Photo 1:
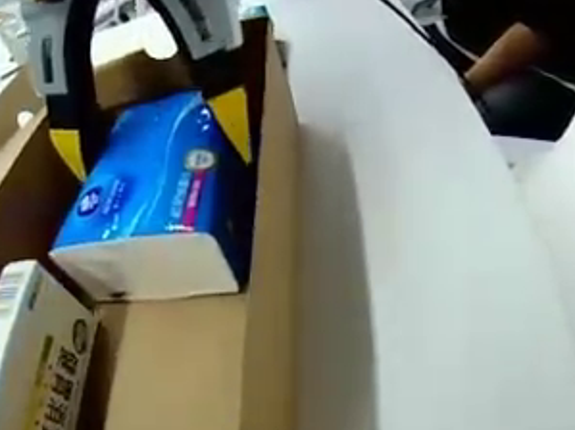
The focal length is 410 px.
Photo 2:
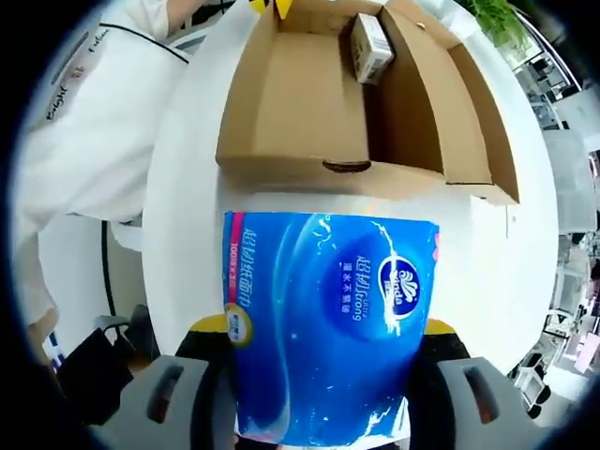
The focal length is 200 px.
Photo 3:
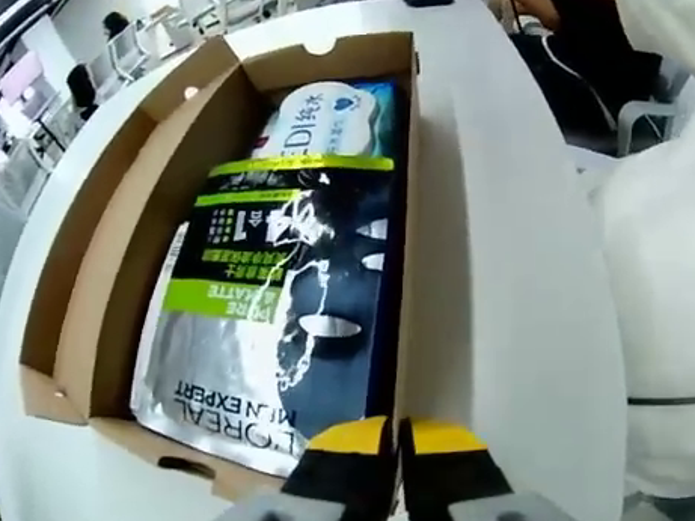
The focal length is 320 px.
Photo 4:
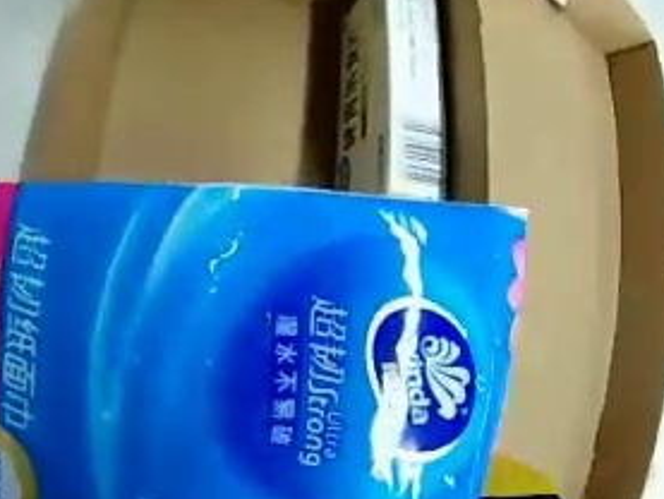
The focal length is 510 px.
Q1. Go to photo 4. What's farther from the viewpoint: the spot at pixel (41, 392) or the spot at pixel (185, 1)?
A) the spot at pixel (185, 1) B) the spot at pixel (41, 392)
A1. A

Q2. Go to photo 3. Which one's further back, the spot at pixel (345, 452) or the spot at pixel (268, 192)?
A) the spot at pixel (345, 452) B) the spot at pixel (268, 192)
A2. B

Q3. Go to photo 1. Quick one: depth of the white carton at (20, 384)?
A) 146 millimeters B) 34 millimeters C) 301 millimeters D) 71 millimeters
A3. A

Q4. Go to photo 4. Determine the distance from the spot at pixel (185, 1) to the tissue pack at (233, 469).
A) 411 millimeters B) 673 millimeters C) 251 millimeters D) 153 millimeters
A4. C

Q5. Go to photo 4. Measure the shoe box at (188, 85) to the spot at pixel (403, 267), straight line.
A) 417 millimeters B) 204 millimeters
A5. B

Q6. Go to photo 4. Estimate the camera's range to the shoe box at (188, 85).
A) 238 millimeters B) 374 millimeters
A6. A

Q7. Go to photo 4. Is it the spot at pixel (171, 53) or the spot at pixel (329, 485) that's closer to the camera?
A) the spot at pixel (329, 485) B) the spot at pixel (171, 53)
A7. A

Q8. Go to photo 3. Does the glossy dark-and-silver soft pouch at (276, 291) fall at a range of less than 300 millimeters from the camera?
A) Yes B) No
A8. A

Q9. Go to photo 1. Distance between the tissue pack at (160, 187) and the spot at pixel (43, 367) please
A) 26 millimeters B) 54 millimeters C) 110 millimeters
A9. C

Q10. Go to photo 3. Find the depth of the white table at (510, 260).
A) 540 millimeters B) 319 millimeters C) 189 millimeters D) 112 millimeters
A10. C

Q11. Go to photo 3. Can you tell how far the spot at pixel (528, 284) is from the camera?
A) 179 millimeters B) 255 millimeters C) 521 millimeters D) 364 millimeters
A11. A

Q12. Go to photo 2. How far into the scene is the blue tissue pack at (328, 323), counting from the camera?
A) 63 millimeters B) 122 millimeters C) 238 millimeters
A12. A

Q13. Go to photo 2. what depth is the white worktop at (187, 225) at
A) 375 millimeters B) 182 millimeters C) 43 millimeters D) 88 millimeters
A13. B

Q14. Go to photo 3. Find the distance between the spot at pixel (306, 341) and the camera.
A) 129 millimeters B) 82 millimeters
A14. A

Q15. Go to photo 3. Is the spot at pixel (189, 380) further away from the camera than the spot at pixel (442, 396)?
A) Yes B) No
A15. B

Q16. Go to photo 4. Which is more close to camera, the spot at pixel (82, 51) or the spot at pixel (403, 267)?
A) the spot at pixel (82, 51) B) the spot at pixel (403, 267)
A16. B

